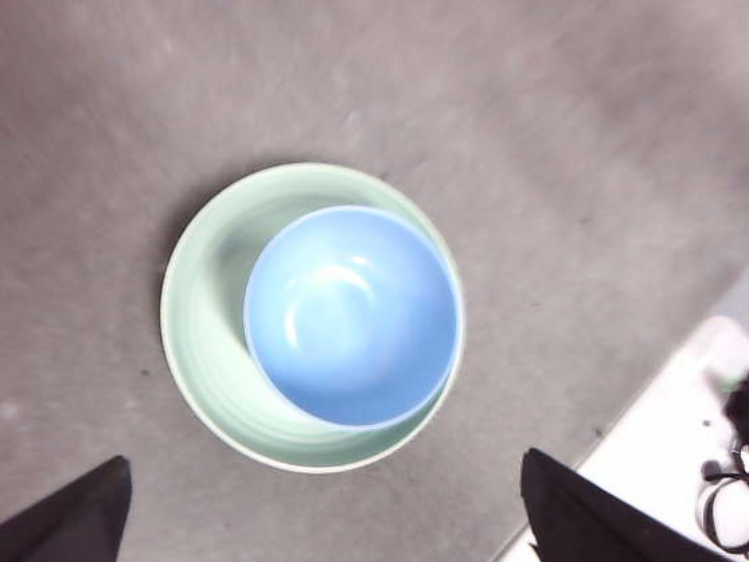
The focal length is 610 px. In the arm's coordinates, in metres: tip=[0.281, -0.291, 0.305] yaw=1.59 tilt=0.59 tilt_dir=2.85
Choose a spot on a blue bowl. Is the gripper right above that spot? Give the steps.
Blue bowl: at (352, 308)
Where the gripper would land: (245, 456)
Gap right in the image ≈ 0.072 m
Gap up in the image ≈ 0.099 m
Image right, in the arm's axes = (cos(yaw), sin(yaw)) = (cos(1.59), sin(1.59)) = (-0.019, 1.000)
Image up, in the arm's axes = (-sin(yaw), cos(yaw)) = (-1.000, -0.019)
Move = gap right × image right + gap up × image up = 0.072 × (-0.019, 1.000) + 0.099 × (-1.000, -0.019) = (-0.100, 0.070) m
Goal = tip + move = (0.281, -0.291) + (-0.100, 0.070) = (0.181, -0.221) m
Length of the move = √((-0.100)² + 0.070²) = 0.122 m
Lined up (within 0.02 m)? 0.122 ≥ 0.02, so no
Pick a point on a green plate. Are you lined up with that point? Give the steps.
Green plate: at (218, 377)
Where the gripper would land: (245, 456)
Gap right in the image ≈ -0.017 m
Gap up in the image ≈ 0.050 m
Image right, in the arm's axes = (cos(yaw), sin(yaw)) = (cos(1.59), sin(1.59)) = (-0.019, 1.000)
Image up, in the arm's axes = (-sin(yaw), cos(yaw)) = (-1.000, -0.019)
Move = gap right × image right + gap up × image up = -0.017 × (-0.019, 1.000) + 0.050 × (-1.000, -0.019) = (-0.050, -0.018) m
Goal = tip + move = (0.281, -0.291) + (-0.050, -0.018) = (0.231, -0.309) m
Length of the move = √((-0.050)² + (-0.018)²) = 0.053 m
Lined up (within 0.02 m)? 0.053 ≥ 0.02, so no
